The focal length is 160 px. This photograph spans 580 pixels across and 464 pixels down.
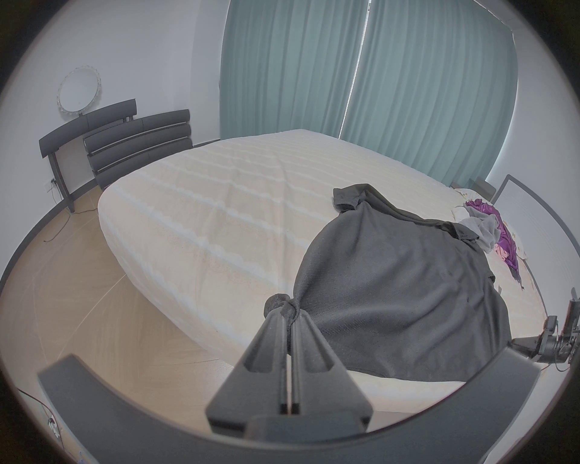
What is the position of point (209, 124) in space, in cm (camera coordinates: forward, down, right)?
(170.5, -144.8, -107.3)

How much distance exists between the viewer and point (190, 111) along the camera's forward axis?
4.479 ft

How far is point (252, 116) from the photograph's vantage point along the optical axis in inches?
64.59

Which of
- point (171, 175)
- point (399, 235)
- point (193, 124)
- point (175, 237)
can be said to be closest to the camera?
point (175, 237)

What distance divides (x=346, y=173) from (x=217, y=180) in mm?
398

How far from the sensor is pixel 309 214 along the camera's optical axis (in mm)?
283

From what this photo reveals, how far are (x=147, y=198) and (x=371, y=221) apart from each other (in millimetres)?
444

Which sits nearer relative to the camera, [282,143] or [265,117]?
[282,143]

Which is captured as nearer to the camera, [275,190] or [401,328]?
[401,328]

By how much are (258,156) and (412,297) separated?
531mm

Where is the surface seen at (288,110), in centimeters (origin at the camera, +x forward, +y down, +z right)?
(145.2, -133.5, -1.1)

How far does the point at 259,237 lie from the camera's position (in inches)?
8.82

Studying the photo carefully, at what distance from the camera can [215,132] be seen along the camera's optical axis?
184.5 centimetres

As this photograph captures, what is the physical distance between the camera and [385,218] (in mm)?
291

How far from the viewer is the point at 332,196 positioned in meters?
0.348

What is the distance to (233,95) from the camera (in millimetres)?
1530

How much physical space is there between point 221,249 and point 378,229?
25.7cm

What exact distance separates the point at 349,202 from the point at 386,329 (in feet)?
0.712

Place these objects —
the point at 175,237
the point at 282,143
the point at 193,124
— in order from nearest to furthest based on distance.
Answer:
the point at 175,237 < the point at 282,143 < the point at 193,124

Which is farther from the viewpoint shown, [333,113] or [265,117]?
[265,117]

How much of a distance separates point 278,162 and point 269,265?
0.362 meters

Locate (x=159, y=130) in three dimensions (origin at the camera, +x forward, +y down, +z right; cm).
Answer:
(118.1, -108.8, -139.8)

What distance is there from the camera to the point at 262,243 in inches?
8.58
